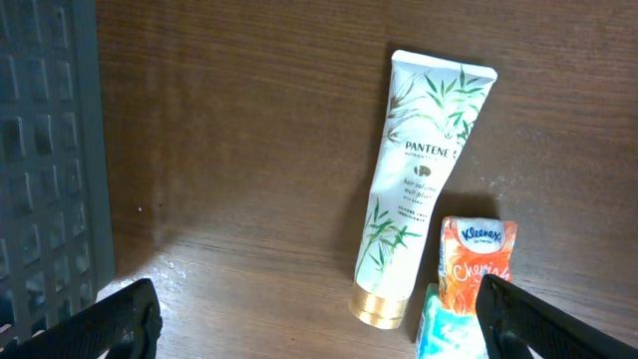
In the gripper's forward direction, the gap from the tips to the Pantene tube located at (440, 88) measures 169 mm.
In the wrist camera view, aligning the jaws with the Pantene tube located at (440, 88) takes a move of 88 mm to the right and 29 mm up.
